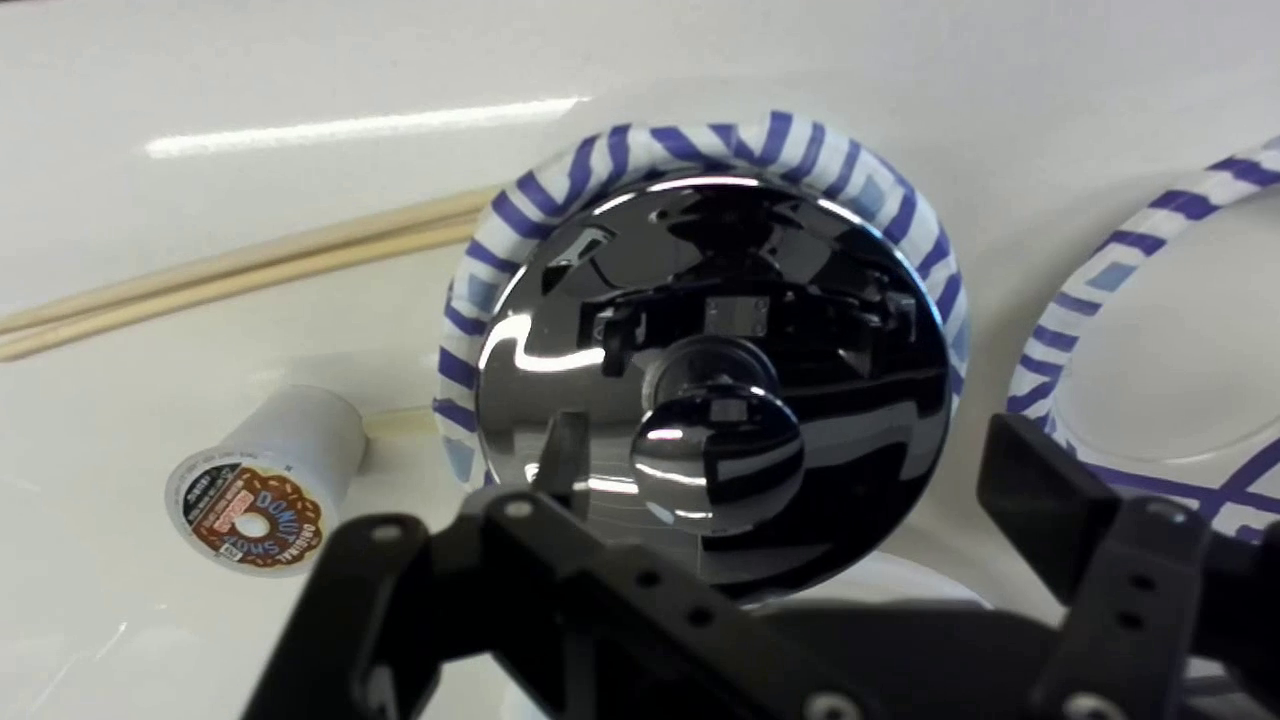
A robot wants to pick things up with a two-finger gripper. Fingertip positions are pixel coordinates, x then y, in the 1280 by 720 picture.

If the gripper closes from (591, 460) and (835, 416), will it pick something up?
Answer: Yes

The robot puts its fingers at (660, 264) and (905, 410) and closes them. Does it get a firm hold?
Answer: No

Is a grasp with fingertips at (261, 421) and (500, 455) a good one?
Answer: No

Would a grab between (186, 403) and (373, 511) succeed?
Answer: Yes

